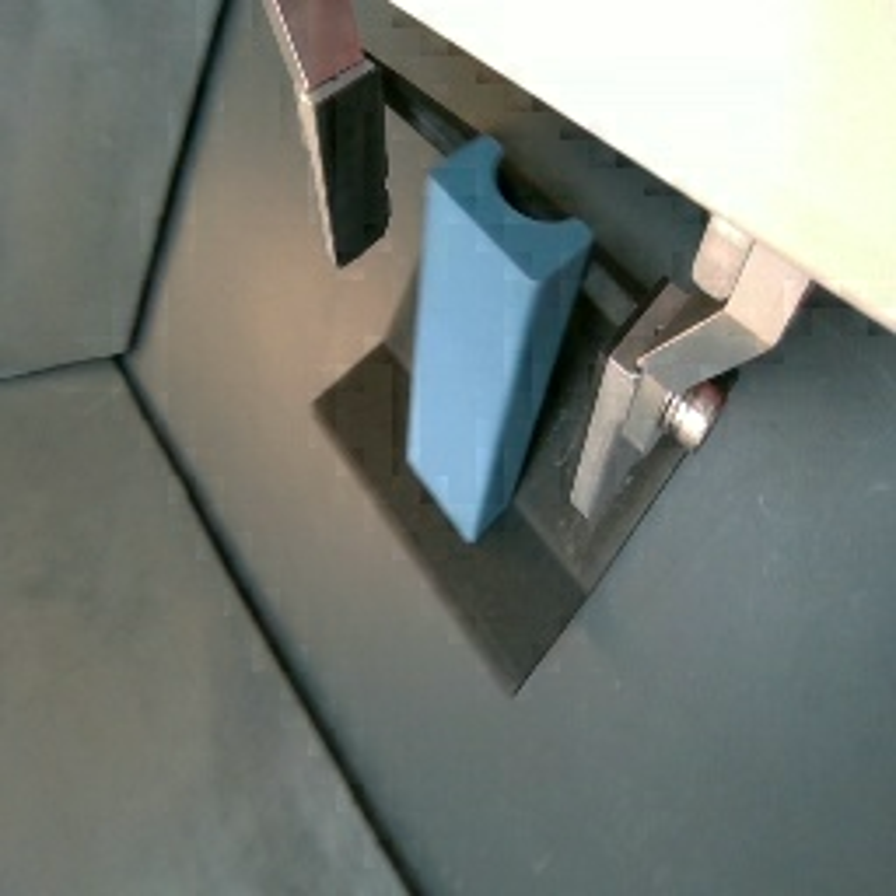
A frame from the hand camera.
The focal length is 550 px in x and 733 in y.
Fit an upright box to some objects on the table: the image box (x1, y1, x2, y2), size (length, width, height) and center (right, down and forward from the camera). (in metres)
- blue block: [410, 136, 592, 542], [0.090, 0.039, 0.084], [0.014, -0.018, 0.179] m

